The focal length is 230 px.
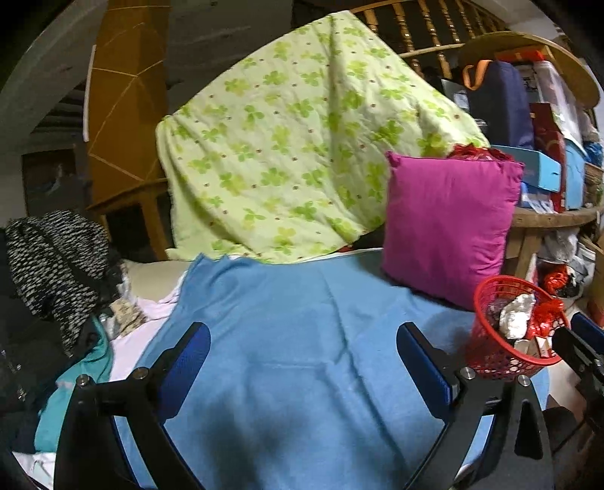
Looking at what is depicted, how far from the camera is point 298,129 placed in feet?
3.272

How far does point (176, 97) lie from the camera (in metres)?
2.786

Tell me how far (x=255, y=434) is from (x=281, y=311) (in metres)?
0.348

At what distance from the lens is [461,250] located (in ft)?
1.379

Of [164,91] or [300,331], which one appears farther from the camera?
[164,91]

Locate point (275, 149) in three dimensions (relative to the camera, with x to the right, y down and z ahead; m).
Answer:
(-0.128, -0.526, 1.022)

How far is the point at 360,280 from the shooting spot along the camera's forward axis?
705 millimetres

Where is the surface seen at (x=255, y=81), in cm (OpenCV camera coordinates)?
(-23.3, -90.6, 90.6)

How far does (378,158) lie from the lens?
30.94 inches

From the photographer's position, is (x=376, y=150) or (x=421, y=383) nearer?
(x=421, y=383)

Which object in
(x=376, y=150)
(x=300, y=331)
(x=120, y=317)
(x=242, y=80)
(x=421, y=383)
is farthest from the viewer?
(x=242, y=80)

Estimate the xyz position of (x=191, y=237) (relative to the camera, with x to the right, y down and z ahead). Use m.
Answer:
(-0.565, -0.110, 1.094)

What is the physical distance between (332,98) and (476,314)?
1.083m

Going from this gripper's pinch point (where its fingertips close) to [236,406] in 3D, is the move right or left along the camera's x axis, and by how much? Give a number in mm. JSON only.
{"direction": "left", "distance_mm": 118}

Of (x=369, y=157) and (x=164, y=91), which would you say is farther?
(x=164, y=91)

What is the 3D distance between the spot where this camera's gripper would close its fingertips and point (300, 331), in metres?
0.413

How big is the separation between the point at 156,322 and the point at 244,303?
31.3cm

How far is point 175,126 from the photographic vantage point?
93.5cm

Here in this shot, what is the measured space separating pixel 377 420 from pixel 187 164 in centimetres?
118.8

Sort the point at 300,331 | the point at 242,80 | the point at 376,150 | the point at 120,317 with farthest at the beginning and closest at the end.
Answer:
the point at 242,80
the point at 376,150
the point at 120,317
the point at 300,331

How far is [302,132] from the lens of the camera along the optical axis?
100.3 centimetres

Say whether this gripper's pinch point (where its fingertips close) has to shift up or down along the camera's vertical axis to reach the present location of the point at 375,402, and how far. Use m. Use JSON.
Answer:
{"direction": "down", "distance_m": 0.200}

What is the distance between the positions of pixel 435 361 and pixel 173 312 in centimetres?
74.9

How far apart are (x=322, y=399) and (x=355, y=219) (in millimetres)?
831

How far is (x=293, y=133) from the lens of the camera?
100.2cm

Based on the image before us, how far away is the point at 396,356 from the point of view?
0.400 m

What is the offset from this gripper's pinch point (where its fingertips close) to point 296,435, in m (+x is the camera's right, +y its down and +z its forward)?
(-0.007, 0.239, 0.154)
